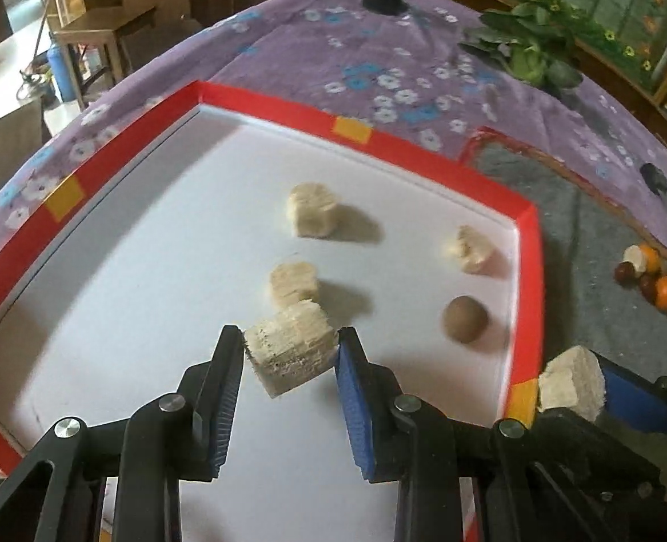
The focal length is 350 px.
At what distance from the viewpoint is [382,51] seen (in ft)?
1.125

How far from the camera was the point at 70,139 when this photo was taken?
192 millimetres

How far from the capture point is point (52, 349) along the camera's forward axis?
0.413 feet

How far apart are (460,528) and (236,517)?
0.102 metres

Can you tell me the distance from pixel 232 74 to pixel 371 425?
306 mm

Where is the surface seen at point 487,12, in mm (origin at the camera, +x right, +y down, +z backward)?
(215, -327, -335)

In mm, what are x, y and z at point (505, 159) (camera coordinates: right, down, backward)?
(150, -92, -267)

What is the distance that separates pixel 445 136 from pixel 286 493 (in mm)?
282

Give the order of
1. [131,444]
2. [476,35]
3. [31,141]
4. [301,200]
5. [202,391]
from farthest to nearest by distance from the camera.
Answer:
[31,141] > [476,35] > [301,200] > [202,391] > [131,444]

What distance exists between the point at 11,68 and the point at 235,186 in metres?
2.705

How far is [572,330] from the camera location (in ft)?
0.657

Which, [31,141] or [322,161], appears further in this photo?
[31,141]

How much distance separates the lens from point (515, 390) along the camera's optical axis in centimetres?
14.8

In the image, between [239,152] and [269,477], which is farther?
[239,152]

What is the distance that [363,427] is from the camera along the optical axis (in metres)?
0.076

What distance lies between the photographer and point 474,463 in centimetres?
6.9

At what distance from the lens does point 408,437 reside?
0.074 m

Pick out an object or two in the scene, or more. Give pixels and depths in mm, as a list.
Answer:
- red-rimmed tray (529, 282): 181 mm
- round brown fruit (464, 317): 155 mm
